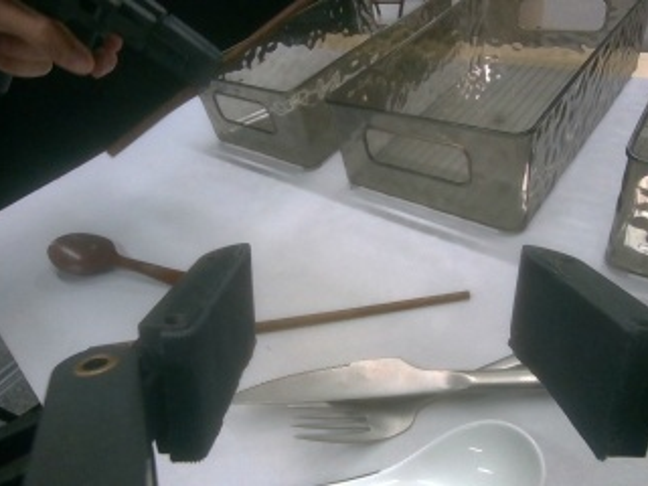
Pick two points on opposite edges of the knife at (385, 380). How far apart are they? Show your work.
Actual span ~ 1.9 cm
Opposite edges: (384, 358), (387, 397)
Span in the image = sqrt((387 - 384)**2 + (397 - 358)**2) = 39 px
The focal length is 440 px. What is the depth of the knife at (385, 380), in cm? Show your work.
Distance = focal length * actual span / span in the image = 440 * 1.9 / 39 = 21.4 cm
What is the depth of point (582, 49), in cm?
42.1
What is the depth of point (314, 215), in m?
0.35
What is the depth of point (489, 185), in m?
0.27
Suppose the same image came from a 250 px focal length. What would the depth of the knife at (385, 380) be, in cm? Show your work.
Distance = focal length * actual span / span in the image = 250 * 1.9 / 39 = 12.2 cm
